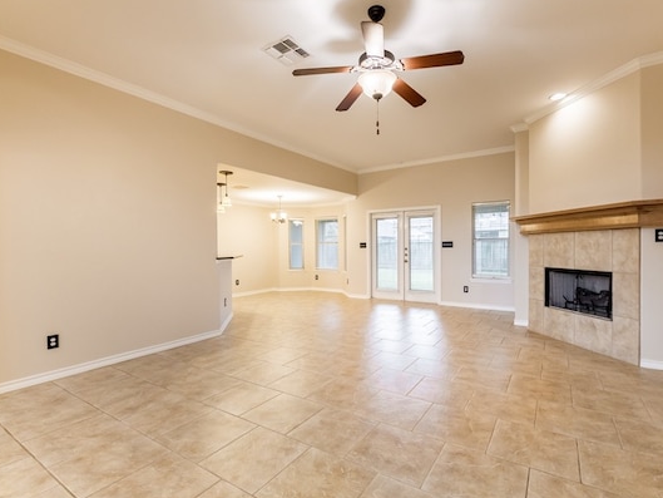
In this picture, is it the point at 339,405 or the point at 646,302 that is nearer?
the point at 339,405

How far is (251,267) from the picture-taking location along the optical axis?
871cm

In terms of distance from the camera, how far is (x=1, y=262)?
2.91 metres

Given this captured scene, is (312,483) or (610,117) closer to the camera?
(312,483)

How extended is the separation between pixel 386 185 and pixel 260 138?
123 inches

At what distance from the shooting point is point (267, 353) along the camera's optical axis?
12.5ft

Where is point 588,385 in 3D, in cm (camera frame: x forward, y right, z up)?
(267, 220, -117)

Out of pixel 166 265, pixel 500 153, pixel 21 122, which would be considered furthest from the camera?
pixel 500 153

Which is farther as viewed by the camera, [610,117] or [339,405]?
[610,117]

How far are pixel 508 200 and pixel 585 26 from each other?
3452mm

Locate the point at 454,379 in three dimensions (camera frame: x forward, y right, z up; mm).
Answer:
(2902, 1122, -1177)

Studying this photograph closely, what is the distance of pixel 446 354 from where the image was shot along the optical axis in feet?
11.7

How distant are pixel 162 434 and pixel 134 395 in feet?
2.50

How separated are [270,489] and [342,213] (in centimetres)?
727

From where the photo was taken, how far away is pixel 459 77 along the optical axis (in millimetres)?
3237

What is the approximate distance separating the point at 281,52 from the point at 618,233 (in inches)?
150

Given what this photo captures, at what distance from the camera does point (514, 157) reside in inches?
219

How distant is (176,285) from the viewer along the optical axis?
13.3 ft

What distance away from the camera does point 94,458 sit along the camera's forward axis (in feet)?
6.59

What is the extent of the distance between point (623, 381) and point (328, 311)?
171 inches

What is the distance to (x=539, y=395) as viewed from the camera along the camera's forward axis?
2.53 meters

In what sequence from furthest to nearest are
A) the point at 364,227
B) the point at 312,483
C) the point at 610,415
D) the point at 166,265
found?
1. the point at 364,227
2. the point at 166,265
3. the point at 610,415
4. the point at 312,483

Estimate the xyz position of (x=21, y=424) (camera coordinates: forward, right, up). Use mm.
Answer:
(2400, -2105, -1199)
